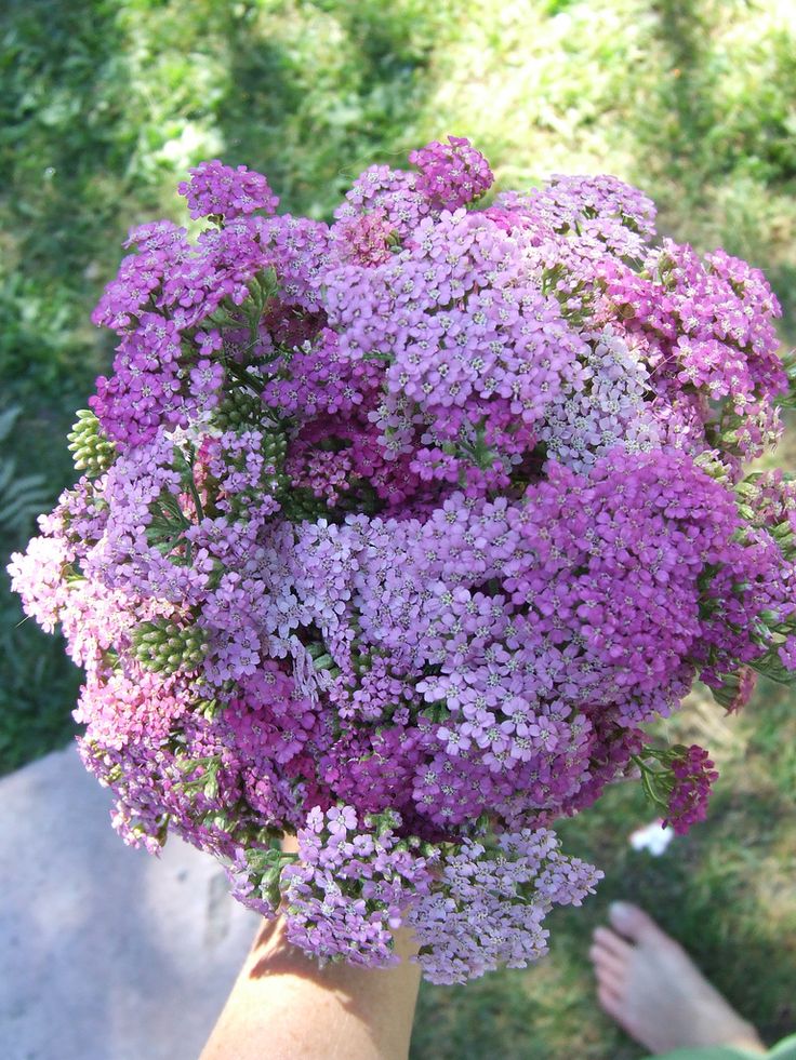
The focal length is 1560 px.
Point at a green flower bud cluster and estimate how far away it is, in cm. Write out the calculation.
Location: (169, 646)
Opposite edges: (133, 642), (207, 651)
Size in pixels = sqrt((207 - 133)^2 + (651 - 642)^2) = 75 px
True size ≈ 2.2 cm
Depth = focal length * true size / size in pixels = 1560 * 2.2 / 75 = 45.8 cm
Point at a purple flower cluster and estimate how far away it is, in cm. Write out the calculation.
Location: (226, 191)
Opposite edges: (178, 186), (278, 199)
Size in pixels = sqrt((278 - 178)^2 + (199 - 186)^2) = 101 px
True size ≈ 3.1 cm
Depth = focal length * true size / size in pixels = 1560 * 3.1 / 101 = 47.9 cm
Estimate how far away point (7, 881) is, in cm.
69.9
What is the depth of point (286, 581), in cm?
46.4
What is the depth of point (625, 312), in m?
0.469
